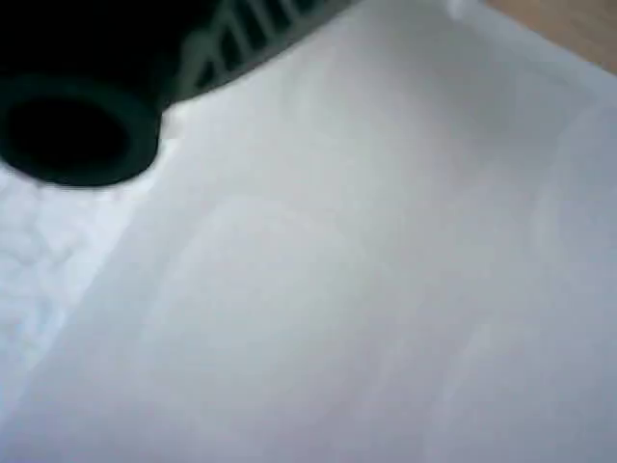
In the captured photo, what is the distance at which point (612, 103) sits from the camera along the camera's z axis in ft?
0.475

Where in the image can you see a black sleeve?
(76, 135)

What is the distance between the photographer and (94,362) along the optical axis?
116 mm
